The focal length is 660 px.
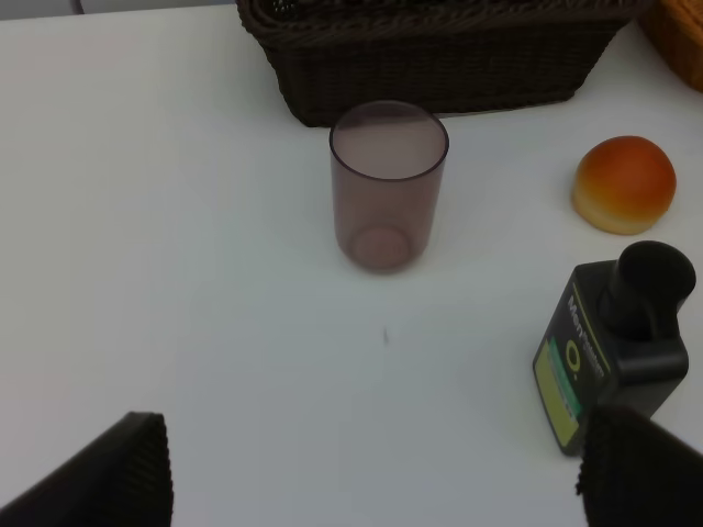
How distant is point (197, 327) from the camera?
0.404 m

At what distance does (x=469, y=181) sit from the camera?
0.485 m

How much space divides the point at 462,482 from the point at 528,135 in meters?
0.283

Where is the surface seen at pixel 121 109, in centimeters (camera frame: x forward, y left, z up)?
(52.9, 18.6, 12.4)

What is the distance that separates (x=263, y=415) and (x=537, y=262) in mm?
203

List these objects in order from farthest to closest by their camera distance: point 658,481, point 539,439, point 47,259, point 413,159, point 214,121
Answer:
point 214,121 → point 47,259 → point 413,159 → point 539,439 → point 658,481

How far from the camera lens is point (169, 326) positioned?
0.405 meters

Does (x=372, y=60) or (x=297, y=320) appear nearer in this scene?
(x=297, y=320)

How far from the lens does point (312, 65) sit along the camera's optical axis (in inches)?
18.22

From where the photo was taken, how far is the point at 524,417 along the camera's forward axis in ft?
1.217

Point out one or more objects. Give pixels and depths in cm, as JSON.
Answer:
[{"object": "peach-like fruit", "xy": [625, 182], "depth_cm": 43.0}, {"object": "dark brown basket", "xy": [439, 56], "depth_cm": 47.1}]

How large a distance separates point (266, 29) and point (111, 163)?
15.4cm

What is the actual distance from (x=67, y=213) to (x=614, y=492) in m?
0.431

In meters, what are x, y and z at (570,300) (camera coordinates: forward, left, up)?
(0.316, -0.101, -0.016)

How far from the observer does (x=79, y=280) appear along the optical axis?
16.74 inches

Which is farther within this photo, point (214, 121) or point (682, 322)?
point (214, 121)

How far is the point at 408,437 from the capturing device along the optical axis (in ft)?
1.189

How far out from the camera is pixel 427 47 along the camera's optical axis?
1.517 ft
